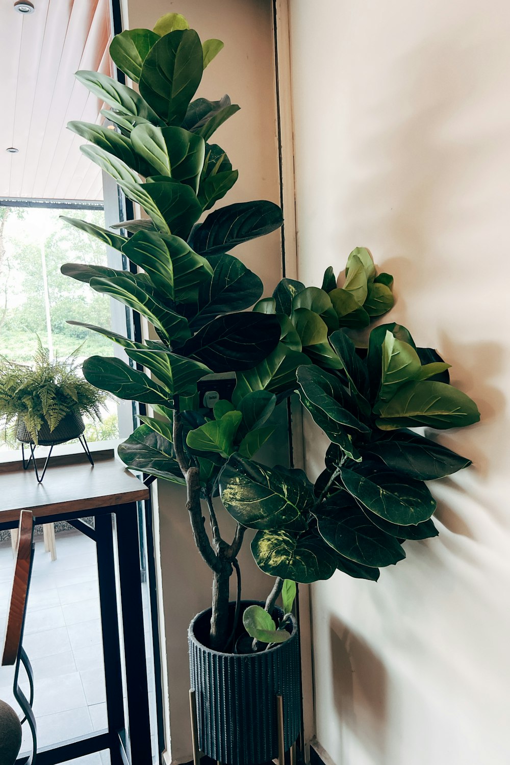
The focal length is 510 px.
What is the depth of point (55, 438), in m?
1.365
